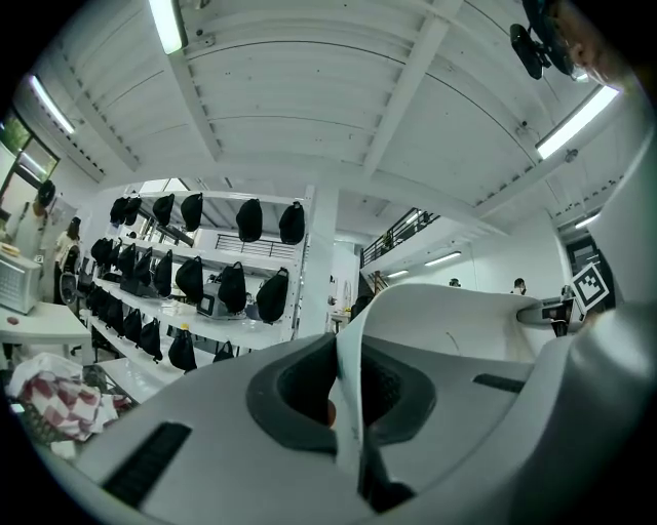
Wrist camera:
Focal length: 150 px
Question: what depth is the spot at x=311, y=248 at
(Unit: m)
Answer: 1.34

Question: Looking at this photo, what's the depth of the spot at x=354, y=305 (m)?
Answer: 2.18

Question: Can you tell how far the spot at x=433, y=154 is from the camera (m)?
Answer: 1.32

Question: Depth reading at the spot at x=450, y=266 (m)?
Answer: 3.62

